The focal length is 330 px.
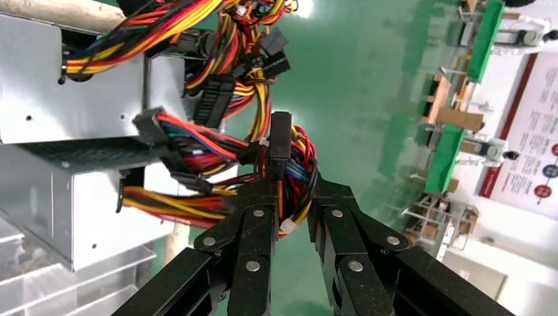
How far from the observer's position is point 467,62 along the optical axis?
424.4cm

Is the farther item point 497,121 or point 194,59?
point 497,121

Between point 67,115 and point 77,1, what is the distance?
10.7 centimetres

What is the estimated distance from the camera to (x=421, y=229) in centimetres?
460.7

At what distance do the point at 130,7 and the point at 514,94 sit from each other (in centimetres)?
540.1

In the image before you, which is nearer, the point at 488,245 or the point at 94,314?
the point at 94,314

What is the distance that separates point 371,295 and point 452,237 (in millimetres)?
5204

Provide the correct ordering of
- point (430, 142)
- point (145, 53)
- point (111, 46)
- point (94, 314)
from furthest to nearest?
1. point (430, 142)
2. point (94, 314)
3. point (145, 53)
4. point (111, 46)

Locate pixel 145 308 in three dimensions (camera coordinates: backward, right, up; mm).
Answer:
(-75, -31, -35)

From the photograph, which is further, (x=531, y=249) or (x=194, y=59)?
(x=531, y=249)

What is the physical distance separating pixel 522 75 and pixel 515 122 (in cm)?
60.3

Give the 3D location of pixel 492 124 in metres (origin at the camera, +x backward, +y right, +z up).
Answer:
(-4.604, 2.911, 0.451)

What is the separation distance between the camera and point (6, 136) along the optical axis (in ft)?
0.529

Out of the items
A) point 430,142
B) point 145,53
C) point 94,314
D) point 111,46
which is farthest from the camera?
point 430,142

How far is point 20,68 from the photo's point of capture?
0.160 m

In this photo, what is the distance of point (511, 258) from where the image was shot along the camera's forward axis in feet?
14.921

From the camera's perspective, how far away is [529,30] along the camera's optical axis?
417.1cm

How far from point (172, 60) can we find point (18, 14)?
98mm

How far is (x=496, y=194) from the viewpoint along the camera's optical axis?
4.661m

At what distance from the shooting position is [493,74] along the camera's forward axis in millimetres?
4546

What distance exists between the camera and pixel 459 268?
4838mm

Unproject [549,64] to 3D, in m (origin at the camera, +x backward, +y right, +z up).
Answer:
(-4.300, 3.418, 1.179)

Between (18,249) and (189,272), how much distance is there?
30.9 centimetres
